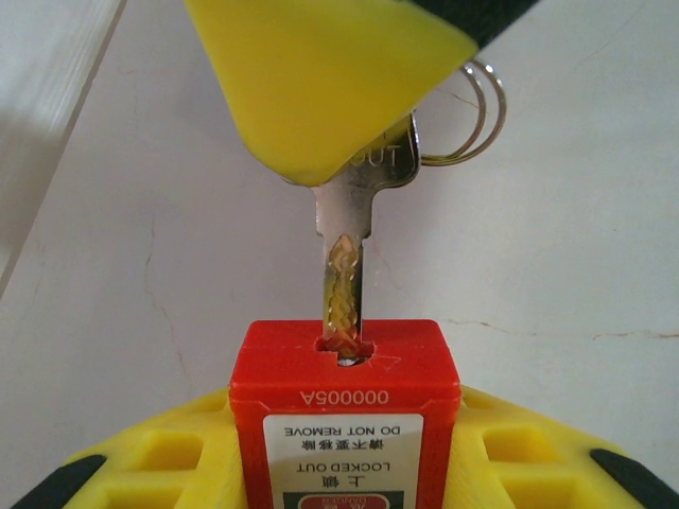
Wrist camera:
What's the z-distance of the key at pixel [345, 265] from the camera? 7.3 cm
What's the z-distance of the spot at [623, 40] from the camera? 21.6 cm
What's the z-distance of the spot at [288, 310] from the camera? 26.8 cm
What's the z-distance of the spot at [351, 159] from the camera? 6.8 cm
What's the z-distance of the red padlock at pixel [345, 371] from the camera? 7.0 cm
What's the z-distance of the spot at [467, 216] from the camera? 22.9 cm
